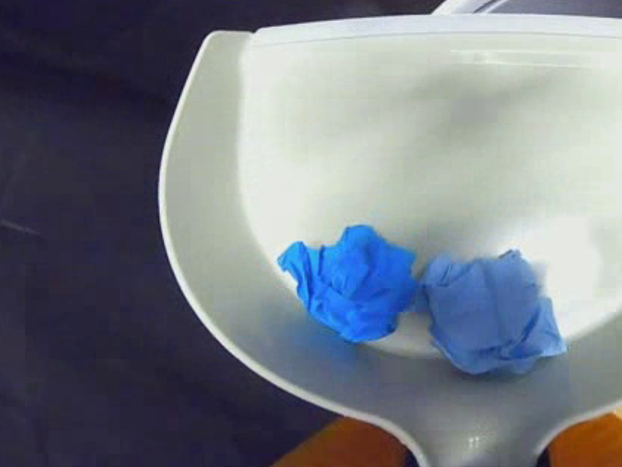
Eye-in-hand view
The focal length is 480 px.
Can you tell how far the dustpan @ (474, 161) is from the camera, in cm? 13.3 centimeters
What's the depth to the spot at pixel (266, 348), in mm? 123 millimeters
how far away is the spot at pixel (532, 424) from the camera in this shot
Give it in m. 0.092 meters
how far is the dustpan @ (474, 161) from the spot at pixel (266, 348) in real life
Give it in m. 0.085 meters
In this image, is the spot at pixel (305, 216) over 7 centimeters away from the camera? yes
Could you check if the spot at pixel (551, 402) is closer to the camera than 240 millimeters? yes
